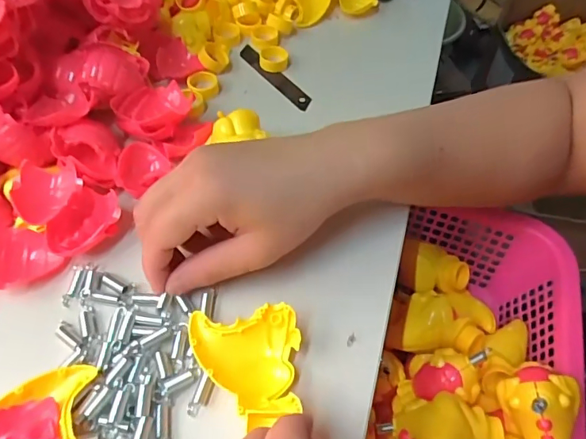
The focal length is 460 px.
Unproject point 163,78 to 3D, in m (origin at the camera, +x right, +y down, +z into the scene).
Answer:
(-0.111, -0.121, 0.398)

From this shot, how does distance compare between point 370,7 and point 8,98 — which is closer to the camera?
point 8,98

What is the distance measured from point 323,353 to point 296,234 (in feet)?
0.238

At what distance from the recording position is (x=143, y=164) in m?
0.338

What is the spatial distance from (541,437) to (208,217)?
251 millimetres

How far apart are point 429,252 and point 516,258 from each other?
3.23 inches

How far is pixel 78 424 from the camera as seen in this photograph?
23.6cm

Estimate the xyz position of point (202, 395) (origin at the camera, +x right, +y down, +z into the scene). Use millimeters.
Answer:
(-49, 95, 249)

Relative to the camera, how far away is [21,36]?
314 mm

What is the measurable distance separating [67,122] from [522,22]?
120.2cm

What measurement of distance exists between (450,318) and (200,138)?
24.3cm

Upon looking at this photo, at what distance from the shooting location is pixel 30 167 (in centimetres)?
29.7

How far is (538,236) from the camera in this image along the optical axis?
0.396 metres

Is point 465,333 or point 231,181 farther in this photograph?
point 465,333

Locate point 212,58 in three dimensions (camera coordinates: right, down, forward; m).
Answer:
(-0.071, -0.141, 0.404)

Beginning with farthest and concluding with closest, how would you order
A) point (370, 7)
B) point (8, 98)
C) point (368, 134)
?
point (370, 7), point (8, 98), point (368, 134)

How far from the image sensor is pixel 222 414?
0.249 meters

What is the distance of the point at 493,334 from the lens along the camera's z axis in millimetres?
381

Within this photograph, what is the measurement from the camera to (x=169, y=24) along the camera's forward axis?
0.424 meters

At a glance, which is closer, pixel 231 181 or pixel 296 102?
pixel 231 181

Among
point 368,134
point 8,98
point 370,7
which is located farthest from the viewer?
point 370,7

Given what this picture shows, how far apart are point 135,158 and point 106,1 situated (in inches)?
4.82

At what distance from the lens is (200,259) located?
0.264m
